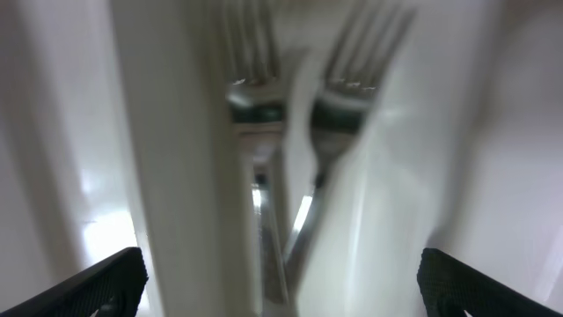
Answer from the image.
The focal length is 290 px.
The distance between the camera and the point at x=515, y=288 comes out to 15.0 centimetres.
The photo places the point at x=507, y=268 at a depth of 14.7 centimetres.
In this image, the depth of the point at x=400, y=167 is roughly 13.3 centimetres.
From where the picture was taken, the point at x=189, y=254 is about 15.4 centimetres away.
In camera coordinates, the point at x=22, y=185 has a depth of 15.1 centimetres.
The point at x=207, y=299 appears at a camera distance of 16.9 centimetres.
